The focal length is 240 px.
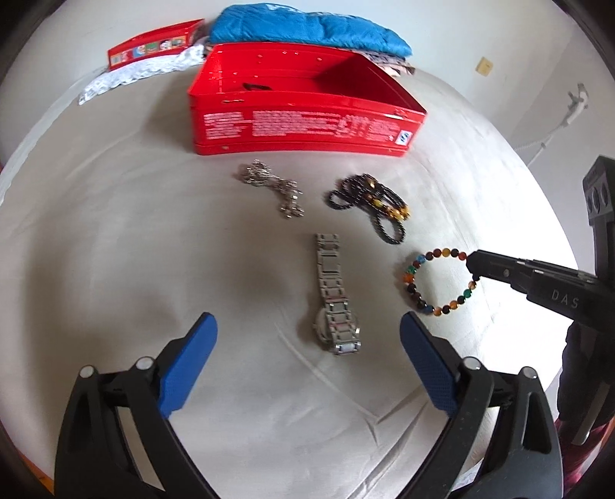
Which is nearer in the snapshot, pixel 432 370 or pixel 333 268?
pixel 432 370

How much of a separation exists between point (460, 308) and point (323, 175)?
180 mm

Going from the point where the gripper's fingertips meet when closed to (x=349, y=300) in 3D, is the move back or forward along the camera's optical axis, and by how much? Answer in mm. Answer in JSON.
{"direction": "forward", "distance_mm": 35}

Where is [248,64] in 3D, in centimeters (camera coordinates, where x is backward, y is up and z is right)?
(-29.3, 31.7, -10.1)

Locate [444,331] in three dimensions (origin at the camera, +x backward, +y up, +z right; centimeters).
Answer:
(-16.6, -6.6, 11.3)

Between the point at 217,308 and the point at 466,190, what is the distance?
32.6 centimetres

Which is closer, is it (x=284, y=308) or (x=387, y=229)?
(x=284, y=308)

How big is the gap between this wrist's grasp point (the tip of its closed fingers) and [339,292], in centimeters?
3.9

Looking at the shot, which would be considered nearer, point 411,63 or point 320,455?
point 320,455

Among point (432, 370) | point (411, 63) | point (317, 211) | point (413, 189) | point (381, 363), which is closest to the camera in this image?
point (432, 370)

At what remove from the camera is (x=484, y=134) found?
0.424 meters

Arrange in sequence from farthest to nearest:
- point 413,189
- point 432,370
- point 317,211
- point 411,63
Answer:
point 411,63 → point 413,189 → point 317,211 → point 432,370

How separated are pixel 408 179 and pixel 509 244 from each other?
7.11 inches

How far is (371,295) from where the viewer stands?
17.0cm

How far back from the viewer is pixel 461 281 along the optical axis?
193 millimetres

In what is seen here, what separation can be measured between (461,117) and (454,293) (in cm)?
51.3

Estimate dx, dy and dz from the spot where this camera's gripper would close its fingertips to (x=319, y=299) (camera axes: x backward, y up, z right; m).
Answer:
(-0.031, 0.002, 0.008)

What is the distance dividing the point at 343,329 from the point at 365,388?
0.047m

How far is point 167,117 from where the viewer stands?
9.07 inches

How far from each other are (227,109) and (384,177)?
171 mm

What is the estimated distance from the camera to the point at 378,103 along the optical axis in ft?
0.622

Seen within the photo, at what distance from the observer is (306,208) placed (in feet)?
0.642

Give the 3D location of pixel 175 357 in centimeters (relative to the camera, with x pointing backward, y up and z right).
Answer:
(-7.2, -3.9, -4.9)

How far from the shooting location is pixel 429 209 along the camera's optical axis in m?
0.227

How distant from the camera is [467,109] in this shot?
0.497 m

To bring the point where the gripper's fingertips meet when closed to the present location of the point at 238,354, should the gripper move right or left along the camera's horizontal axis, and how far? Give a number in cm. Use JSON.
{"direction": "left", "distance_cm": 4.4}

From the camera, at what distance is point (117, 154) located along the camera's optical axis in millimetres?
190
